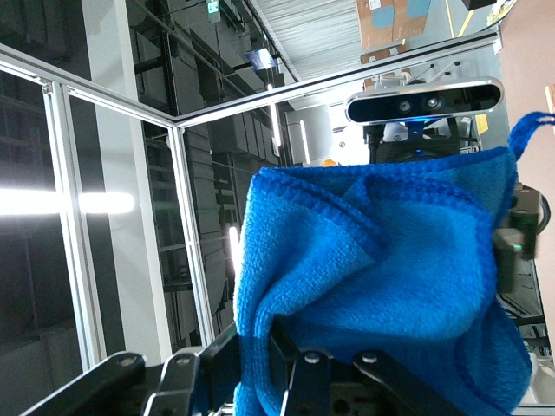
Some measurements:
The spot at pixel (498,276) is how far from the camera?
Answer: About 0.123 m.
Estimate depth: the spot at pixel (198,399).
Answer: The depth is 0.093 m.
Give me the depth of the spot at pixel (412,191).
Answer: It's 0.123 m away.
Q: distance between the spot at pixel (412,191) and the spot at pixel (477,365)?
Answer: Roughly 0.067 m in a straight line.
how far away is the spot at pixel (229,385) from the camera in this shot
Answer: 0.119 m or so.
